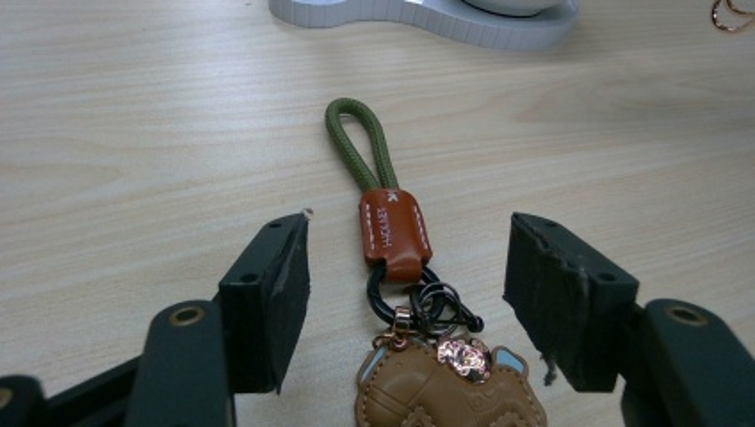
[request] How broad is the tan leather charm @ (394, 235) (centimetres)?
[reply] 2.3
[request] need distance the keychain @ (437, 381) to the tan leather charm @ (394, 235)
I need it in centimetres.
[reply] 5.1
[request] When you look at this photo, can you tell me which of the two, the tan leather charm @ (394, 235) or the keychain @ (437, 381), is positioned farther away from the camera that took it?
[reply] tan leather charm
